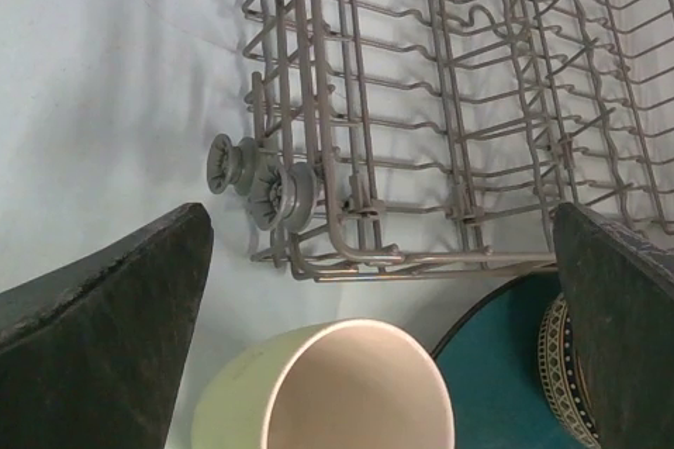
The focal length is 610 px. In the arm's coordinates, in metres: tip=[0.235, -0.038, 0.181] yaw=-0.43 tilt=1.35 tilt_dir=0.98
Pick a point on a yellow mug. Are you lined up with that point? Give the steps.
Yellow mug: at (348, 411)
Spot straight below the gripper: (161, 308)
Gap right in the image ≈ 0.078 m
Gap up in the image ≈ -0.045 m
Image right, in the arm's axes = (cos(yaw), sin(yaw)) = (cos(-0.43), sin(-0.43)) = (0.909, -0.417)
Image up, in the arm's axes = (-sin(yaw), cos(yaw)) = (0.417, 0.909)
Move = gap right × image right + gap up × image up = 0.078 × (0.909, -0.417) + (-0.045) × (0.417, 0.909) = (0.052, -0.073) m
New position = tip + move = (0.235, -0.038) + (0.052, -0.073) = (0.287, -0.111) m
Distance to move = √(0.052² + (-0.073)²) = 0.090 m
Lined up (within 0.02 m)? 0.090 ≥ 0.02, so no
